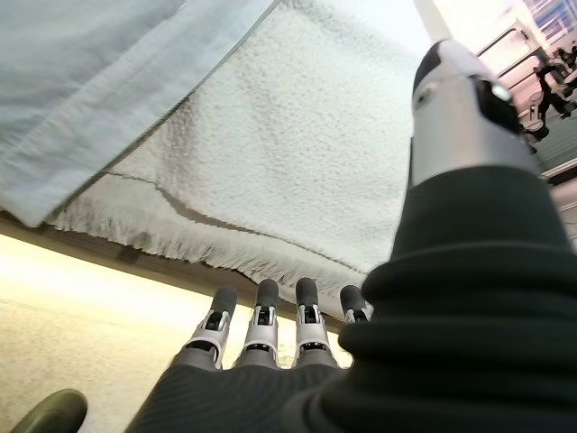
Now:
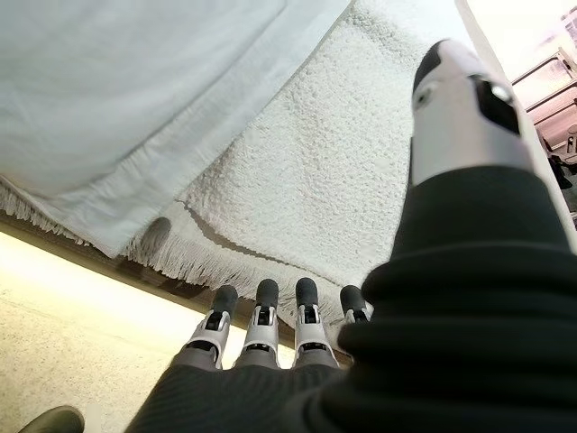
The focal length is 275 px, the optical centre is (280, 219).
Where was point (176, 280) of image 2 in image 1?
[156, 256]
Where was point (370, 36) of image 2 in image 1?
[310, 18]
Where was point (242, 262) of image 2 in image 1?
[216, 234]
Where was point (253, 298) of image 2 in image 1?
[231, 267]
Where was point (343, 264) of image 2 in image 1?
[310, 230]
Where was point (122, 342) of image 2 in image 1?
[114, 327]
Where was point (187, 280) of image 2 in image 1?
[167, 255]
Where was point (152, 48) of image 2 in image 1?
[107, 41]
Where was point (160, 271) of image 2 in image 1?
[141, 249]
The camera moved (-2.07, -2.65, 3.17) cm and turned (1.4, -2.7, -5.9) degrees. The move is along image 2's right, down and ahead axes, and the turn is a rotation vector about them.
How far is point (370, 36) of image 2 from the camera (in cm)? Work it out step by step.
Match in image 1: (310, 18)
Lens distortion: small
Corrected for the turn = (310, 18) rotated by (-1.4, 2.7, 5.9) degrees = (343, 31)
Shift in x = 343 - 370 = -27 px
Pixels from centre = 343 - 280 = 63 px
Depth = (focal length * move right - pixels from centre * move ahead) / shift = (275 * (-2.07) - 63 * 3.17) / (-27) = (-569.25 - 199.71) / (-27) = -768.96 / (-27) = 28.5 cm
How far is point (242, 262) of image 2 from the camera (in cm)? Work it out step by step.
Match in image 1: (216, 234)
Lens distortion: small
Corrected for the turn = (216, 234) rotated by (-1.4, 2.7, 5.9) degrees = (228, 235)
Shift in y = 235 - 262 = -27 px
Pixels from centre = 235 - 219 = 16 px
Depth = (focal length * move down - pixels from centre * move ahead) / shift = (275 * (-2.65) - 16 * 3.17) / (-27) = (-728.75 - 50.72) / (-27) = -779.47 / (-27) = 28.9 cm
